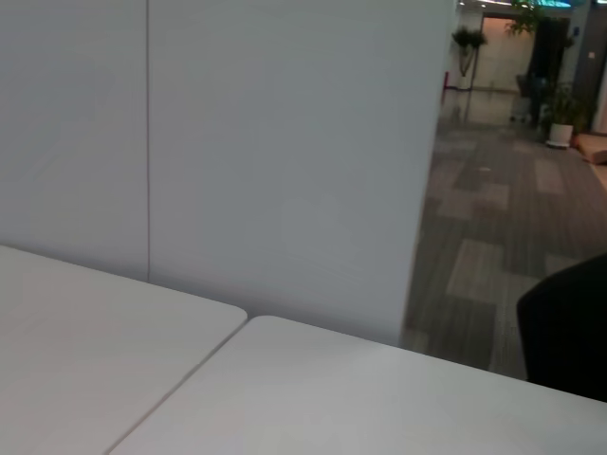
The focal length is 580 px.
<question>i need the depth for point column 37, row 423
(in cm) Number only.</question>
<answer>55.9</answer>
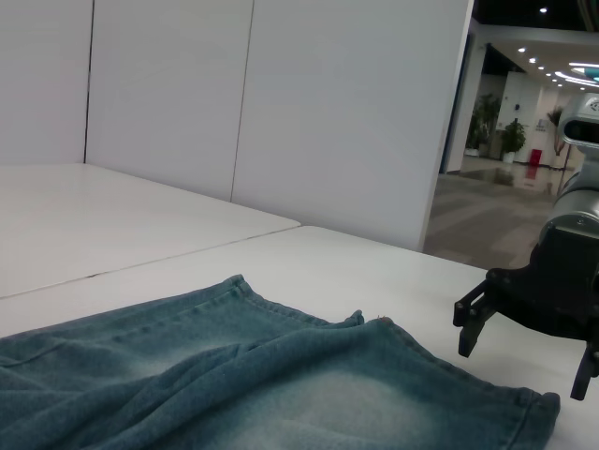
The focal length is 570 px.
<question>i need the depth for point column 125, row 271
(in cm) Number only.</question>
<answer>64.7</answer>
